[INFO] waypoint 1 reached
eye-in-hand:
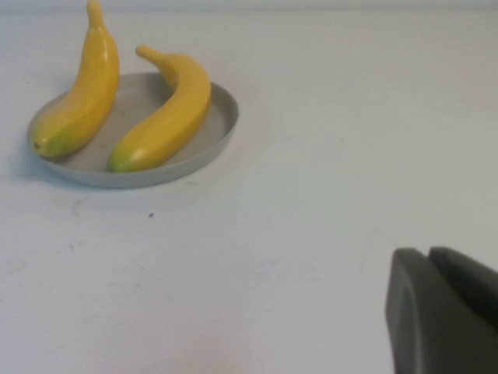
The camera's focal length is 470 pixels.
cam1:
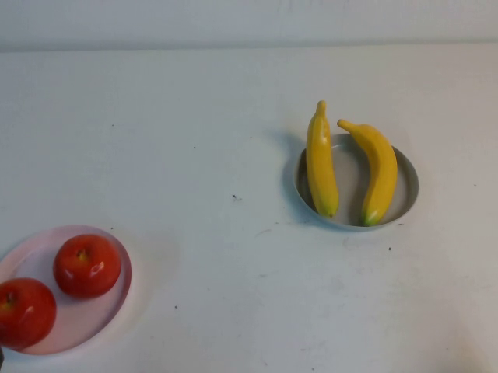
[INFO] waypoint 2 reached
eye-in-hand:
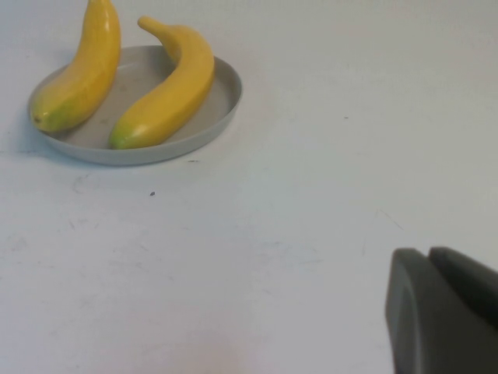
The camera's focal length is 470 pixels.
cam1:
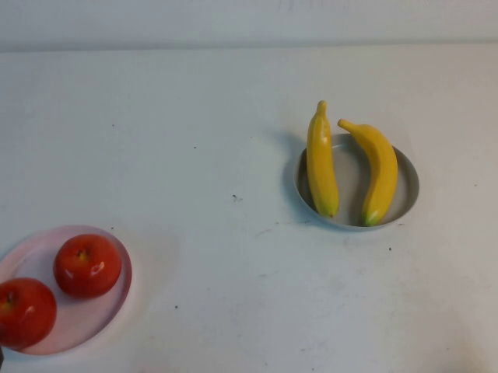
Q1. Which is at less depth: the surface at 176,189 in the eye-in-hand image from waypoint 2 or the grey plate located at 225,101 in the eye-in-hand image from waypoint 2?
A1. the surface at 176,189 in the eye-in-hand image from waypoint 2

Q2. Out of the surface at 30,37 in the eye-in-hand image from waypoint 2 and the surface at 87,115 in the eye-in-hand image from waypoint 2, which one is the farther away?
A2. The surface at 30,37 in the eye-in-hand image from waypoint 2, by depth.

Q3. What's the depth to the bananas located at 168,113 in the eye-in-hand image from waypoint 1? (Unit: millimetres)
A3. Depth: 357 millimetres.

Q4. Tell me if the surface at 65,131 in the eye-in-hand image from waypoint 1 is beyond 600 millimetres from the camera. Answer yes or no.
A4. no

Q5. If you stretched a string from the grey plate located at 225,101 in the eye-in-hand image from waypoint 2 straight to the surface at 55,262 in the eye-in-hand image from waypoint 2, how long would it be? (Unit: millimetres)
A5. roughly 189 millimetres

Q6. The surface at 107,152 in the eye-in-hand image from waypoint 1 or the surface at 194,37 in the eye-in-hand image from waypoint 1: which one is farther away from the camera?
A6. That's the surface at 194,37 in the eye-in-hand image from waypoint 1.

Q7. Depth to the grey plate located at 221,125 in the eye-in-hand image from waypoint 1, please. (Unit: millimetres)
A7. It's 392 millimetres away.

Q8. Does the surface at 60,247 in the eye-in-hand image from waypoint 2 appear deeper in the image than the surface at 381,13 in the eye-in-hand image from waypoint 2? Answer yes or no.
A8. no

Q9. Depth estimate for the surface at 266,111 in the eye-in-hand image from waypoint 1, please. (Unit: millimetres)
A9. About 420 millimetres from the camera.

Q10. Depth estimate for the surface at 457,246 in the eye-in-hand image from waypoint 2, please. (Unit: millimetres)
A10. 279 millimetres.

